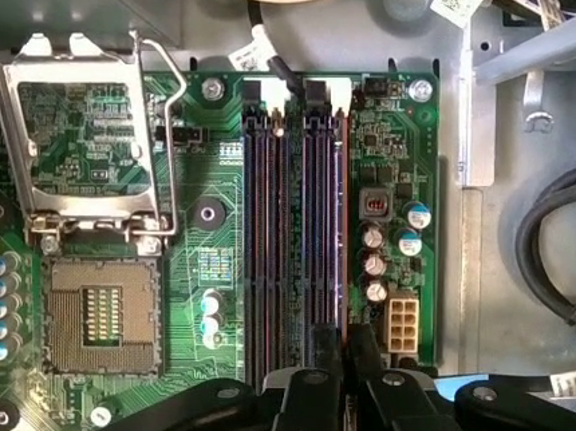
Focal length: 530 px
Determine the physical width of the processor socket. [mm]
Approximately 40 mm.
Checking: how far is the ram at (342, 226) from the processor socket at (106, 312) in mm?
Approximately 90 mm.
